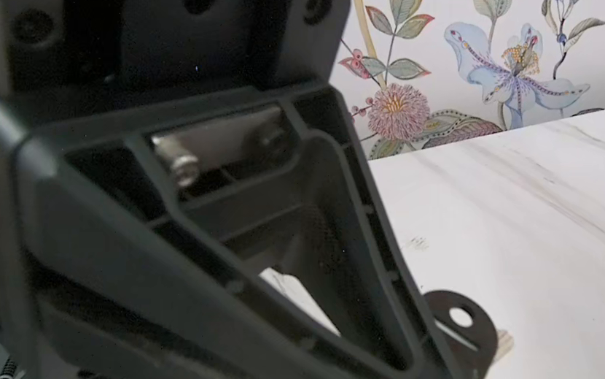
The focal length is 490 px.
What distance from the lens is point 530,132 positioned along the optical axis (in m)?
0.637

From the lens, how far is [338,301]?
0.388ft

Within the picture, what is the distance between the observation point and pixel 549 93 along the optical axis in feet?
2.254

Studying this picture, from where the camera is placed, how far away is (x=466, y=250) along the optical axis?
50.4cm

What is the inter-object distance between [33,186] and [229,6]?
4.6 cm

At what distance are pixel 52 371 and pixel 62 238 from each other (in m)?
0.049

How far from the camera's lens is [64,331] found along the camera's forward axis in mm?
105

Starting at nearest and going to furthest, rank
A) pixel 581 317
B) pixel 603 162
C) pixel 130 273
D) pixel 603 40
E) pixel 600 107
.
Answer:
pixel 130 273 → pixel 581 317 → pixel 603 162 → pixel 603 40 → pixel 600 107

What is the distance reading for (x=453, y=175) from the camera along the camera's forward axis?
2.000 ft

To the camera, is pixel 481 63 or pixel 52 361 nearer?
pixel 52 361

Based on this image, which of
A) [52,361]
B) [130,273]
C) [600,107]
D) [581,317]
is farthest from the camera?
[600,107]

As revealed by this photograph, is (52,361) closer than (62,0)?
No

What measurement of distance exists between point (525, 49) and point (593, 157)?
0.181 meters

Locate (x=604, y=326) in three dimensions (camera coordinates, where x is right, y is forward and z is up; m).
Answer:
(0.270, 0.381, -0.114)

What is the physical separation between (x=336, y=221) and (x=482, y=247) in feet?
1.412

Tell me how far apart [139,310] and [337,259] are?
4.4 centimetres

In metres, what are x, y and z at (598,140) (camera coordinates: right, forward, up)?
(0.391, 0.586, 0.066)

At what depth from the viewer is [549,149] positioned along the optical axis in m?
0.599

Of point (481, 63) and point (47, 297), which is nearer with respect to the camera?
point (47, 297)

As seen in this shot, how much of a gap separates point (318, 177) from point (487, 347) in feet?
0.176

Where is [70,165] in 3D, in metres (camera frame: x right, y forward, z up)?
(-0.033, 0.086, 0.003)

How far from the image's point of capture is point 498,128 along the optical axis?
2.368 ft

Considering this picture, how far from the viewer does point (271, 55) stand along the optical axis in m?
0.113
